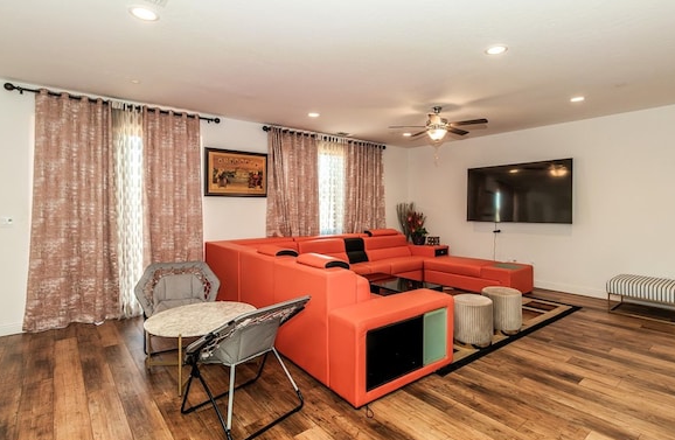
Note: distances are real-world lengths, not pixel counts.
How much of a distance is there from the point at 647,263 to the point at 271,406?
524 centimetres

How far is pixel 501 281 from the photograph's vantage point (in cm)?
482

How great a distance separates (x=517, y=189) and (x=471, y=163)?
1100mm

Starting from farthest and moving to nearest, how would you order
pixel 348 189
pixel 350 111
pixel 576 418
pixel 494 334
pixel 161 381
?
pixel 348 189, pixel 350 111, pixel 494 334, pixel 161 381, pixel 576 418

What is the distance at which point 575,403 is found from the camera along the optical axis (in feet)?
7.94

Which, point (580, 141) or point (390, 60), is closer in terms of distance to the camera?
point (390, 60)

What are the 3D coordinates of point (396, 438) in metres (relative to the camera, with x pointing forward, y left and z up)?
(2.09, -0.36, -1.30)

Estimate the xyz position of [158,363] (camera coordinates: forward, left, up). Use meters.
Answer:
(3.06, 1.53, -1.23)

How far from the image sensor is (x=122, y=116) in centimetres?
440

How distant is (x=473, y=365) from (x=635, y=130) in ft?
13.7

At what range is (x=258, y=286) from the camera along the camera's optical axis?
3617 millimetres

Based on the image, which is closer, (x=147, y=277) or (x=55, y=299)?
(x=147, y=277)

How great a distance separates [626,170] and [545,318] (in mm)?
2504

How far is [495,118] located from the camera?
5.05m

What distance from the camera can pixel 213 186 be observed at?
504 centimetres

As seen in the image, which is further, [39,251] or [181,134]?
[181,134]

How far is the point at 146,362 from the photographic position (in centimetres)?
311

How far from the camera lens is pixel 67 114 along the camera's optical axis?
398cm

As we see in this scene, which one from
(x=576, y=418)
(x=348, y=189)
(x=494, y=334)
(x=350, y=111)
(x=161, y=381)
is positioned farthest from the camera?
(x=348, y=189)

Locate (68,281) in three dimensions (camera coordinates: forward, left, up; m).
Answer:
(4.06, 3.03, -0.70)

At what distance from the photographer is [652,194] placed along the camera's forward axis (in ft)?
15.0

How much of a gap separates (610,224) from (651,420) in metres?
3.58

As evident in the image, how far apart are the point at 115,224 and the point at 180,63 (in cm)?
225
